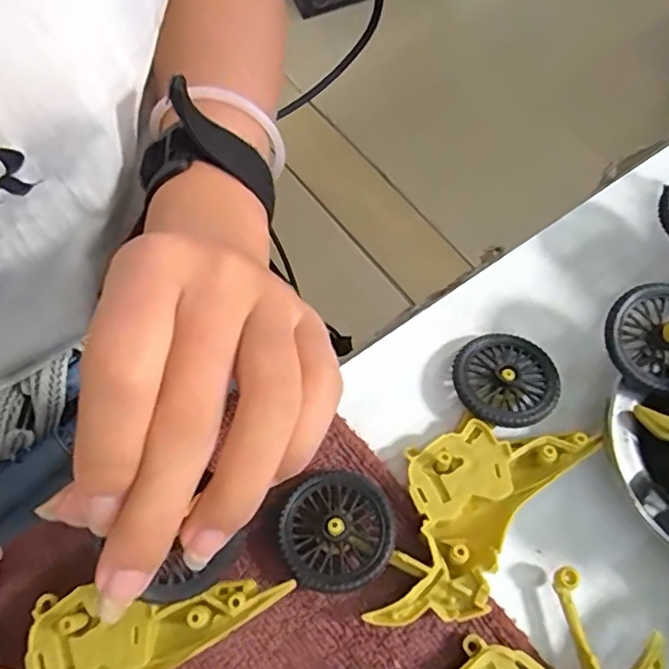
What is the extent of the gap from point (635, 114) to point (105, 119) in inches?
63.73

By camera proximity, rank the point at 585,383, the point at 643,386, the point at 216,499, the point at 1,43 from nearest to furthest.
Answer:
the point at 216,499 → the point at 1,43 → the point at 643,386 → the point at 585,383

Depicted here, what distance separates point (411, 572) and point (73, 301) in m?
0.210

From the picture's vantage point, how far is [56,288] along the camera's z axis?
0.288m

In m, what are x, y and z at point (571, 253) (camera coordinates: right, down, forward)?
(0.103, -0.035, 0.254)

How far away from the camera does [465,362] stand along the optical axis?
0.222 m

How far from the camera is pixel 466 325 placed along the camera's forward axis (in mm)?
238

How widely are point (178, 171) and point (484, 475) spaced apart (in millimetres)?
168

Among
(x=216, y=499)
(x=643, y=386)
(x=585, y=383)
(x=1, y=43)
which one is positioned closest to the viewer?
(x=216, y=499)

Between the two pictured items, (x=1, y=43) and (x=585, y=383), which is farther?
(x=585, y=383)

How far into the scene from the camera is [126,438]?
5.38 inches

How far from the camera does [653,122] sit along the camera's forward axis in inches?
56.70

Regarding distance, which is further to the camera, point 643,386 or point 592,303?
point 592,303

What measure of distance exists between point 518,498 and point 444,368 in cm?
5.5

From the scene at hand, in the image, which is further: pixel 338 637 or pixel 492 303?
pixel 492 303

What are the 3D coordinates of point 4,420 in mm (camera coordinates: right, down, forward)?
(-185, 49, 329)

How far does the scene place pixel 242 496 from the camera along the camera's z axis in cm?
14.5

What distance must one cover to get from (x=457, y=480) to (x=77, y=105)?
0.192 m

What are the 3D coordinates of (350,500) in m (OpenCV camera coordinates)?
(0.005, 0.056, 0.196)

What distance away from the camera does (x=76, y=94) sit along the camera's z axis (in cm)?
21.3

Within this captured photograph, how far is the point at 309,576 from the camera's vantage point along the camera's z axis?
0.181m

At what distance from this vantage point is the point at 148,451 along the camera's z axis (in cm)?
13.9
